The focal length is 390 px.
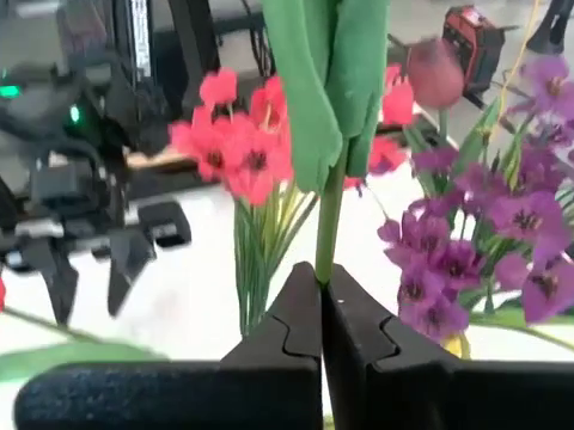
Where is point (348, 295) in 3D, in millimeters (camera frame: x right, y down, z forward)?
(13, 17, 83)

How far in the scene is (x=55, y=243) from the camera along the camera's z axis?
0.367 metres

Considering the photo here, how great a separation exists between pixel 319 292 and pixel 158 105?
416 millimetres

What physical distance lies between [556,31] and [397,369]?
12.397ft

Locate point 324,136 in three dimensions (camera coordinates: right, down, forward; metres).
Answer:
(0.008, -0.017, 0.084)

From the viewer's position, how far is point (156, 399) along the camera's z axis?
1.35 inches

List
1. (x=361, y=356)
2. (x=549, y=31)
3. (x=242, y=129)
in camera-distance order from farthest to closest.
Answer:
(x=549, y=31)
(x=242, y=129)
(x=361, y=356)

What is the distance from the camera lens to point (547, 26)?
292.0cm

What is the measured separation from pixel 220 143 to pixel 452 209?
0.136 m

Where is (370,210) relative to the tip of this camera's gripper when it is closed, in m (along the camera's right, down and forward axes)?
(0.120, -0.026, 0.493)

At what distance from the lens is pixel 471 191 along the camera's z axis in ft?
0.724

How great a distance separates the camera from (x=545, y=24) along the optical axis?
2.913 m

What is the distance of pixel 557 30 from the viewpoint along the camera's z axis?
2.921m

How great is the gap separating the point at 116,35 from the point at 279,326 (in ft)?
1.417

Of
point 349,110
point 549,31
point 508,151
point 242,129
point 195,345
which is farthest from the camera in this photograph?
point 549,31

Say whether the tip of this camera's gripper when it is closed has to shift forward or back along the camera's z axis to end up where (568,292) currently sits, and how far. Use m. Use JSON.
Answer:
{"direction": "forward", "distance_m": 0.037}

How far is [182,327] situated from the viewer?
47.0cm

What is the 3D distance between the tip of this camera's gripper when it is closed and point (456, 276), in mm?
125

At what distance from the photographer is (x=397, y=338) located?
0.213 feet

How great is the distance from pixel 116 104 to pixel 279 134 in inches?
11.90

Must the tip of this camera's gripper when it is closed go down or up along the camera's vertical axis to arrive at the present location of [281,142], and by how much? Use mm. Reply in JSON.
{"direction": "up", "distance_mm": 55}

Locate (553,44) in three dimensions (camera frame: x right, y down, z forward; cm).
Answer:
(204.4, -131.1, 297.0)

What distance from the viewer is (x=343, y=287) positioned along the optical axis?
0.087 meters

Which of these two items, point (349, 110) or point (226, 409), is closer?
point (226, 409)

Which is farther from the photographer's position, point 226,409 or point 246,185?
point 246,185

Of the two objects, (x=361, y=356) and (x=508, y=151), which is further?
(x=508, y=151)

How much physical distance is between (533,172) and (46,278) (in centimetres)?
39.9
